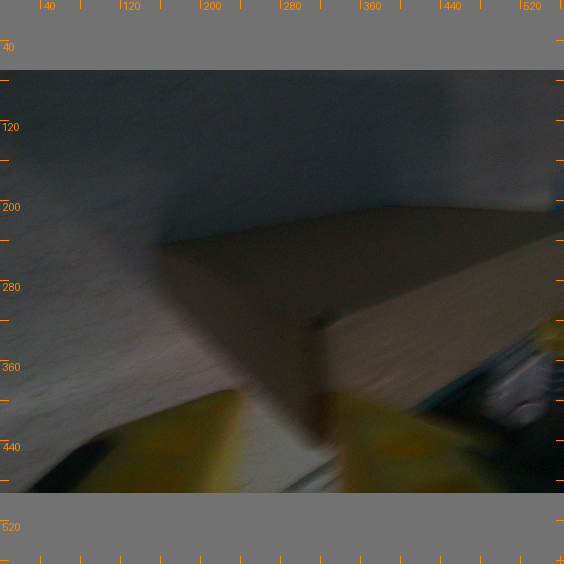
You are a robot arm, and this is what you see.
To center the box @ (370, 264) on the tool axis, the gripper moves 3.0 cm to the right and 2.1 cm up.
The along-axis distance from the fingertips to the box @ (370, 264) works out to 4.8 cm.
